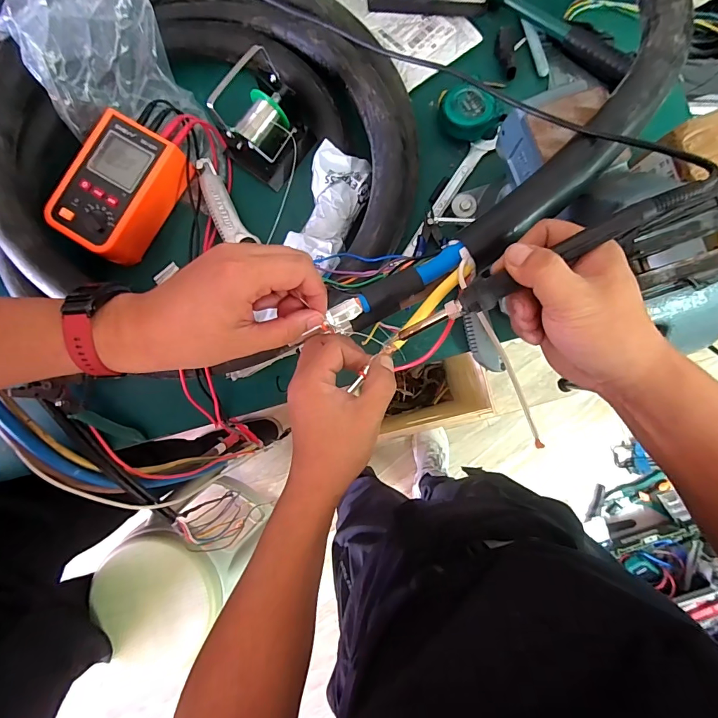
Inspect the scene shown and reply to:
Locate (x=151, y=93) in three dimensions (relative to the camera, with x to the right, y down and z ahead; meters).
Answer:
(-0.266, -0.340, 0.497)

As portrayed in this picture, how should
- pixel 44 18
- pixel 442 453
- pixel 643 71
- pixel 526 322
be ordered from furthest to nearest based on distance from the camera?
pixel 442 453
pixel 44 18
pixel 643 71
pixel 526 322

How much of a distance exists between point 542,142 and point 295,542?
400 mm

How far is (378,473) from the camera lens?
1285 mm

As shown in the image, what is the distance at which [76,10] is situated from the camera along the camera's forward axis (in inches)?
17.30

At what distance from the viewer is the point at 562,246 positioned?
26.5 cm

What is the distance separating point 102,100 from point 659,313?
65.3 centimetres

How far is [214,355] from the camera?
0.940ft

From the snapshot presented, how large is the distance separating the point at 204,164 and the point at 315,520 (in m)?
0.46

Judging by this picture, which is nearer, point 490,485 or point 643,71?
point 643,71

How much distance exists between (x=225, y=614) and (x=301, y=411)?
6.03 inches

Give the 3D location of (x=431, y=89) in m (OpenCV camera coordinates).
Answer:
(0.092, -0.344, 0.509)

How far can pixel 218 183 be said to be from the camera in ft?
1.64

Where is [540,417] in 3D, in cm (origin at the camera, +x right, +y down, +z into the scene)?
(60.1, 19.5, 136.0)

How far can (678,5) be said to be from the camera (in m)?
0.37

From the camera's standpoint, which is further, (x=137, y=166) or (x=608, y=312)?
(x=137, y=166)

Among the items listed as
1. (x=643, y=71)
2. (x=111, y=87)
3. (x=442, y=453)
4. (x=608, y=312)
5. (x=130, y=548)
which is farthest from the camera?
(x=442, y=453)

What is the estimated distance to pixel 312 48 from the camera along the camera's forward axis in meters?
0.48

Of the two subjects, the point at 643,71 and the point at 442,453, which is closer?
the point at 643,71

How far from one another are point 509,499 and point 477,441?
2.907ft

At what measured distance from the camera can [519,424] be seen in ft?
4.35

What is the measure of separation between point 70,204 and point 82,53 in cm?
16.9

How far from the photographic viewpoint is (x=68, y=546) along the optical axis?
0.56 m
